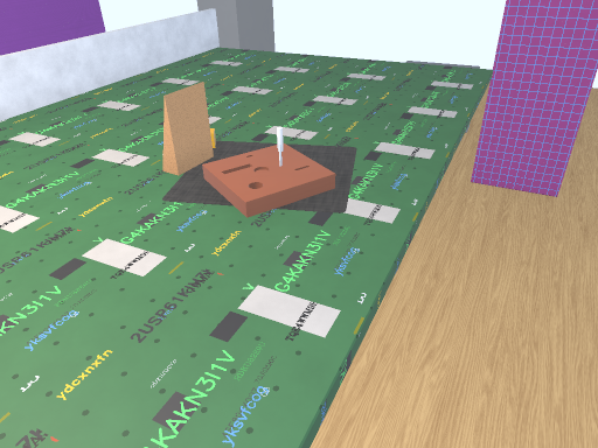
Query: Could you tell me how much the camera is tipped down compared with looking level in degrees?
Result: About 32°
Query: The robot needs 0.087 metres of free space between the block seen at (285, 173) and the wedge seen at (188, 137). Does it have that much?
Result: No
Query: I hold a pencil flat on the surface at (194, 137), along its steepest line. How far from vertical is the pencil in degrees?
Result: About 0°
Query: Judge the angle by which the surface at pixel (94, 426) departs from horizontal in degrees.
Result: About 0°
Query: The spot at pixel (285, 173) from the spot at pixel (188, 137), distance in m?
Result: About 0.216 metres
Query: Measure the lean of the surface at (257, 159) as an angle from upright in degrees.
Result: About 89°
